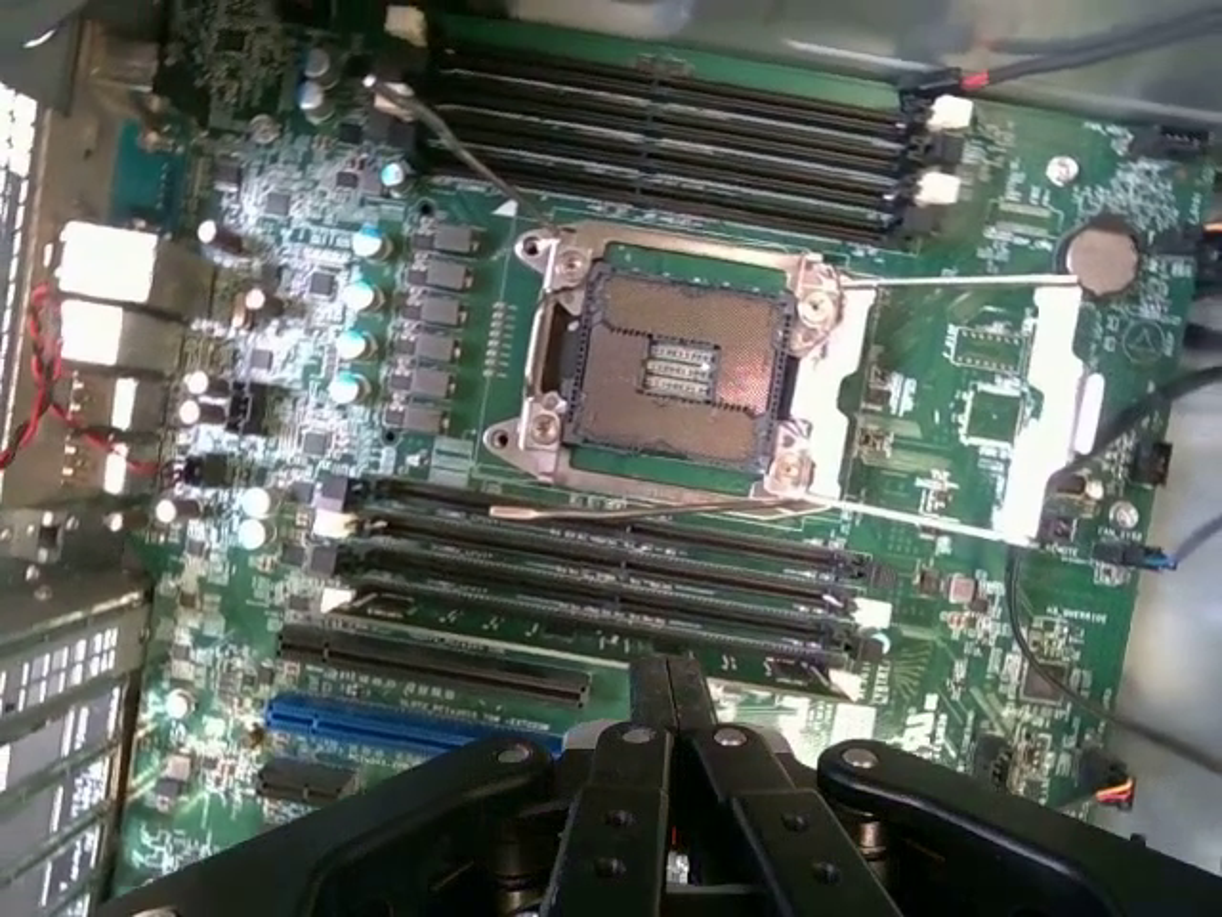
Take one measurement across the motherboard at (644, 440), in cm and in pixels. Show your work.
Physical span ≈ 28.5 cm
Edges: (167, 445), (1159, 436)
Apparent span = √((1159 - 167)² + (445 - 436)²) = 992 px
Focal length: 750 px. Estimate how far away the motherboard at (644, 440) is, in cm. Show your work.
Depth = focal length × physical span / apparent span = 750 × 28.5 / 992 = 21.5 cm
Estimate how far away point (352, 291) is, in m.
0.207
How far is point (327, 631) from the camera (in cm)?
21.5
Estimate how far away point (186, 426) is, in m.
0.215
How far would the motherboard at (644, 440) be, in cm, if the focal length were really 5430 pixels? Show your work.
Depth = focal length × physical span / apparent span = 5430 × 28.5 / 992 = 156.0 cm
